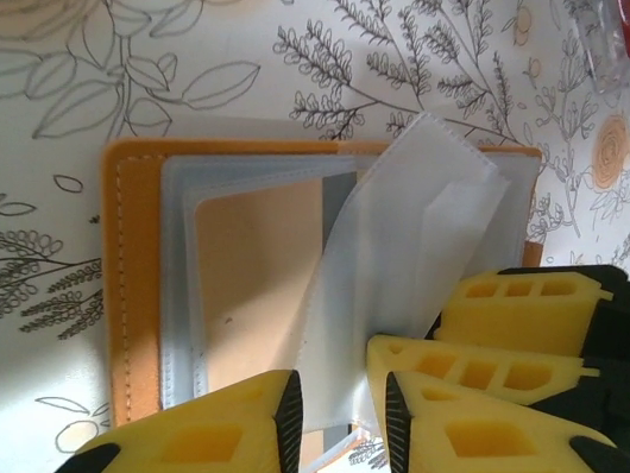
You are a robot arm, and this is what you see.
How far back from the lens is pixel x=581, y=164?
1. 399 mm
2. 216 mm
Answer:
2
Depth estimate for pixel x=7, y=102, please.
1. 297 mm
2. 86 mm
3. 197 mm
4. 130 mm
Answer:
2
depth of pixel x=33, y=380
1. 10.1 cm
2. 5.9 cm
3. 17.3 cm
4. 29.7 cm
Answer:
1
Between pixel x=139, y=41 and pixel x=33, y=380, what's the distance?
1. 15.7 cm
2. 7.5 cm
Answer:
2
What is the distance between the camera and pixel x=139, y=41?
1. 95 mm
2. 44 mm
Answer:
1
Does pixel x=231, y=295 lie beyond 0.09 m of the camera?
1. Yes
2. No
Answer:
1
